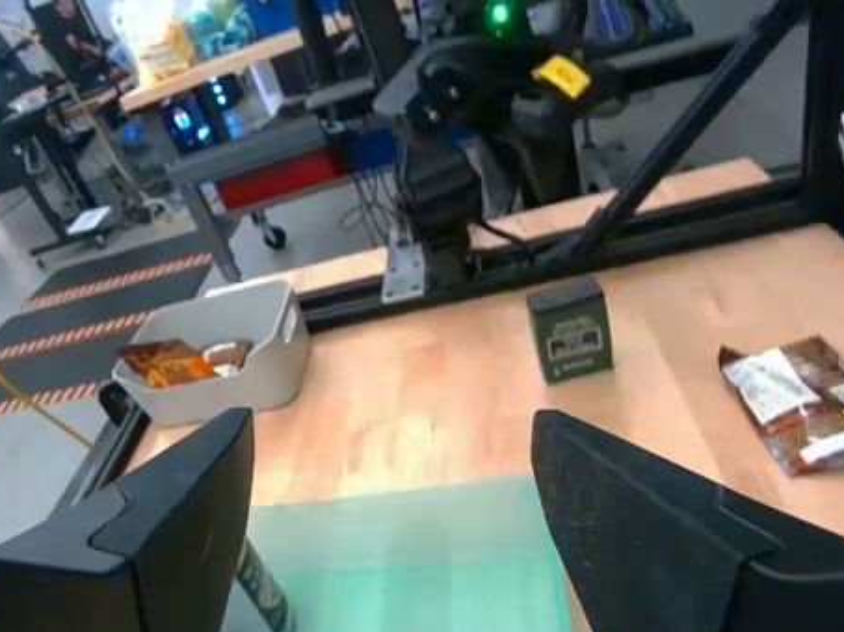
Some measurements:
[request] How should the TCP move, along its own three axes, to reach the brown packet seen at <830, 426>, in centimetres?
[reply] 31.3 to the right / 13.1 down / 25.3 forward
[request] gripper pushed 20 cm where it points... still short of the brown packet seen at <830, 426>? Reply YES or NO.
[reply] YES
